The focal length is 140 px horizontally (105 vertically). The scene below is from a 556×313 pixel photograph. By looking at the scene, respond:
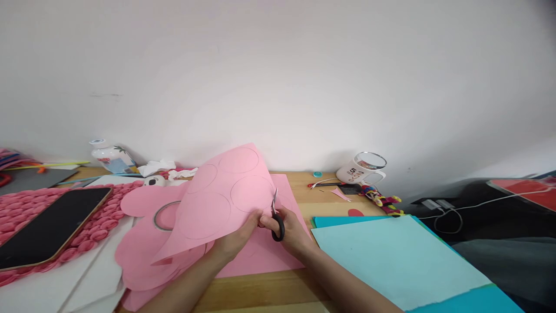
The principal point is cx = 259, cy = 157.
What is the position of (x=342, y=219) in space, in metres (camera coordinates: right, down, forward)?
(0.210, 0.207, 0.349)

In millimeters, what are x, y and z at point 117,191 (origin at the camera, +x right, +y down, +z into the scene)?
(-327, 103, 316)

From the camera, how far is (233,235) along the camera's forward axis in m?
0.210

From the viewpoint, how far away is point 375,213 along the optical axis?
0.378 meters

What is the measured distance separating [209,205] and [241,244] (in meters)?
0.091

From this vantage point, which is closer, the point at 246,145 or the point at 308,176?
the point at 246,145

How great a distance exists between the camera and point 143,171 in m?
0.395

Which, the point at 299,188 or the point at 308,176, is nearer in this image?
the point at 299,188

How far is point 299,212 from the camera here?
1.159ft

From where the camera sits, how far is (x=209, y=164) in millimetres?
311

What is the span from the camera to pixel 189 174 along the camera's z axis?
1.389ft

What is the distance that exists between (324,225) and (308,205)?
6.6cm

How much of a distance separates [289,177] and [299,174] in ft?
0.137

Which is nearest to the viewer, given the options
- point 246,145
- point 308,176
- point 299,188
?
point 246,145

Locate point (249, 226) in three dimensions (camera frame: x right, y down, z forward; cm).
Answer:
(-1.6, 14.6, 22.0)

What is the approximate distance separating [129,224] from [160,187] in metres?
0.108

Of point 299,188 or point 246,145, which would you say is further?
point 299,188

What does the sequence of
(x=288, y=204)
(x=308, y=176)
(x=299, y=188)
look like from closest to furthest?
(x=288, y=204) < (x=299, y=188) < (x=308, y=176)

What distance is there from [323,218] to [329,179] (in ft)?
0.621

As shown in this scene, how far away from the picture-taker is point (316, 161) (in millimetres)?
570

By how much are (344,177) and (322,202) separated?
0.155 meters

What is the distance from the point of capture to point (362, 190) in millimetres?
438

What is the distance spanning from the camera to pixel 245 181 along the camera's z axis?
0.260 meters
